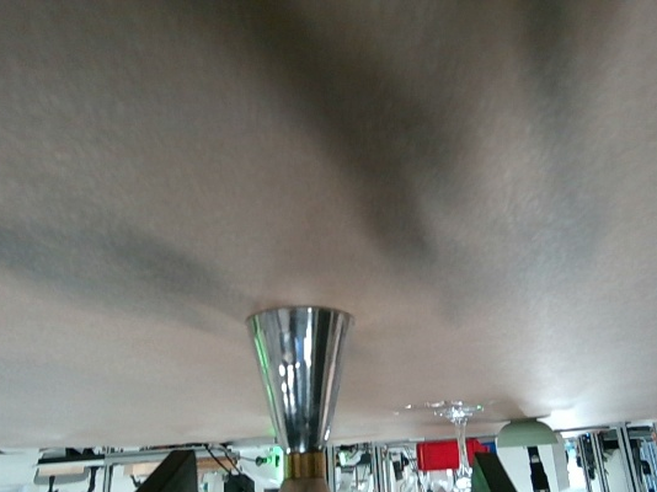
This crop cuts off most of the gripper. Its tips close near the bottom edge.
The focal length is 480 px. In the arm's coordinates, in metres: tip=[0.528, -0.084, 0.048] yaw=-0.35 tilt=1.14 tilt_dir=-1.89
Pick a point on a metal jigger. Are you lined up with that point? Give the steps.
Metal jigger: at (299, 341)
Where the gripper would land if it went straight down: (334, 480)
Error right in the image ≈ -0.009 m
Error up in the image ≈ 0.012 m
Image right, in the arm's axes = (cos(yaw), sin(yaw)) = (cos(-0.35), sin(-0.35)) = (0.939, -0.343)
Image up, in the arm's axes = (-sin(yaw), cos(yaw)) = (0.343, 0.939)
Move = error right · image right + error up · image up = -0.009 · (0.939, -0.343) + 0.012 · (0.343, 0.939) = (-0.004, 0.014) m
New position = tip + move = (0.528, -0.084) + (-0.004, 0.014) = (0.524, -0.070) m
Distance to move = √((-0.004)² + 0.014²) = 0.015 m
Lined up (within 0.02 m)? 0.015 < 0.02, so yes
